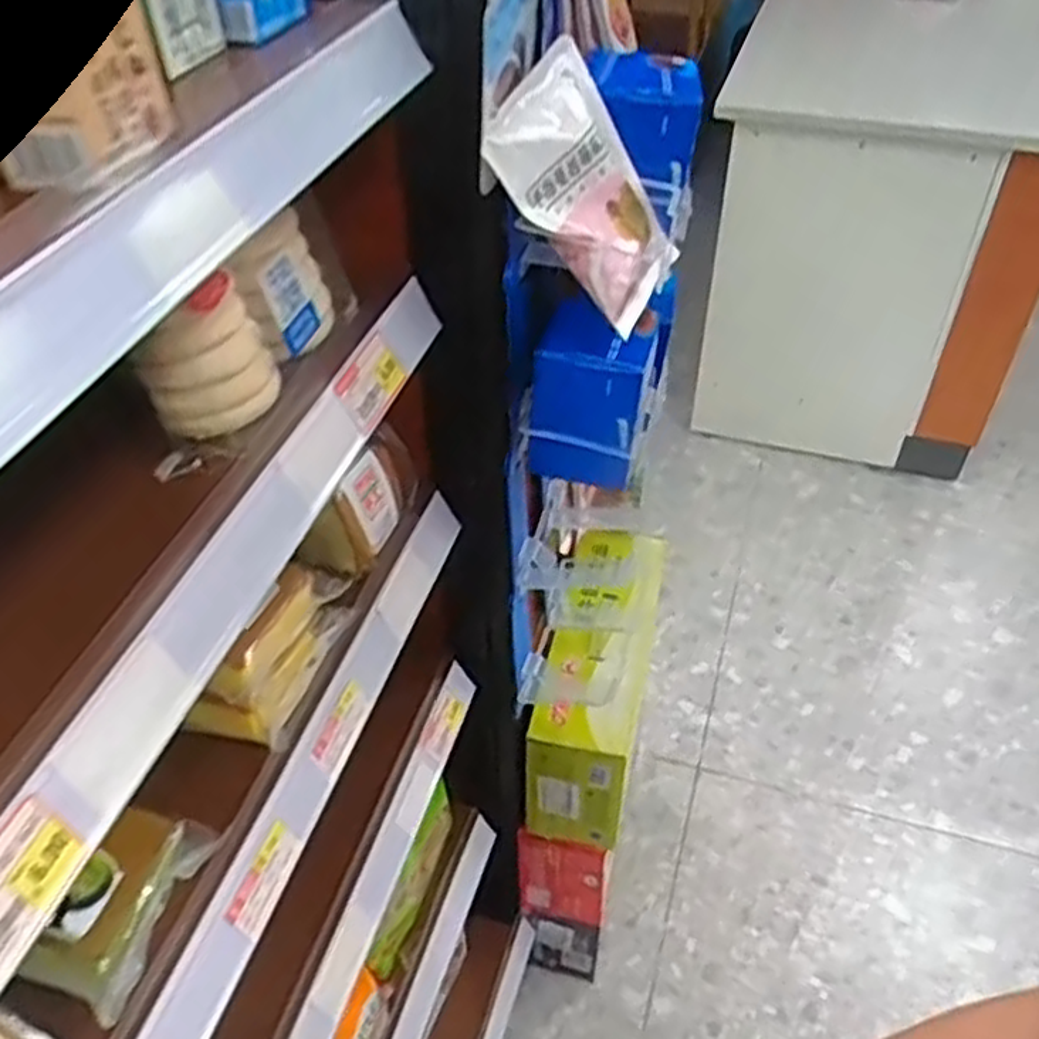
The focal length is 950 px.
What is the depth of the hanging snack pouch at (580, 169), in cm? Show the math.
Opposite edges: (518, 85), (635, 325)
Actual size ≈ 17.8 cm
Apparent size = √((635 − 518)² + (325 − 85)²) = 267 px
Depth = focal length × actual size / apparent size = 950 × 17.8 / 267 = 63.3 cm
